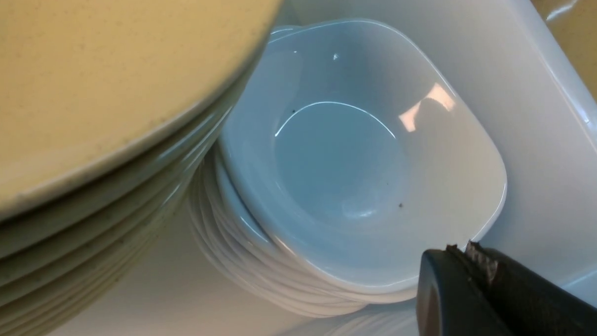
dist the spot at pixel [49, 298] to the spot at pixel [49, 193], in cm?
5.1 cm.
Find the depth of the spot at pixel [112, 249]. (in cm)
10.7 cm.
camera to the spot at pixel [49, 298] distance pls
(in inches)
3.9 in.
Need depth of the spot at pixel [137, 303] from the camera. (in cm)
20.0 cm.
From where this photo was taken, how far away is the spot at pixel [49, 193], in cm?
6.1 cm.
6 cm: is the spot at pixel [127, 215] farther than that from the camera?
Yes.
